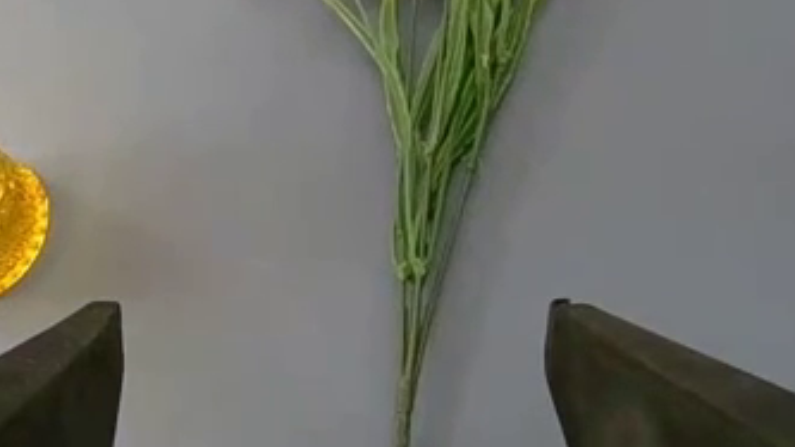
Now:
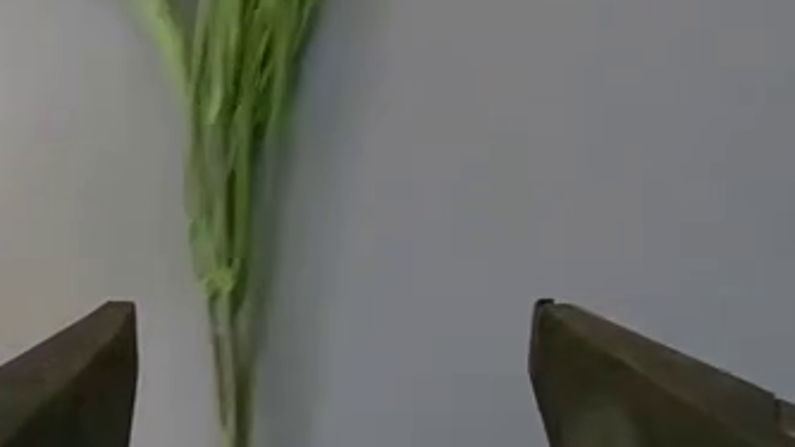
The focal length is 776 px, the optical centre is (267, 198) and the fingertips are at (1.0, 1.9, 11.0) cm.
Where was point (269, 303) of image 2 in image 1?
[447, 284]
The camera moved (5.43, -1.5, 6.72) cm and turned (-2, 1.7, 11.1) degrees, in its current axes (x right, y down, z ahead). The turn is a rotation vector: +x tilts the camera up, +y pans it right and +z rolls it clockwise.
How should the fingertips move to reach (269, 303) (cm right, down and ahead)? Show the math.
Match in image 1: (447, 284)
Lens distortion: small
With the camera's turn undone = (447, 284) rotated by (2, -1.7, -11.1) degrees = (433, 223)
Disparity in x = 433 - 269 = 164 px
Pixels from centre = 433 - 267 = 166 px
Depth = (focal length * move right - pixels from centre * move ahead) / disparity = (776 * 5.43 - 166 * 6.72) / 164 = (4213.68 - 1115.52) / 164 = 3098.16 / 164 = 18.9 cm
Right of the camera = (x - centre x) * depth / focal length = (269 - 267) * 18.9 / 776 = 0.0 cm
Down from the camera = (y - centre y) * depth / focal length = (303 - 198) * 18.9 / 776 = 2.6 cm
Offset = (right, down, depth) - fingertips = (0.0, 2.6, 18.9) - (1.0, 1.9, 11.0) = (-1.0, 0.7, 7.9) cm
If I closed now, would that point be between the fingertips? no
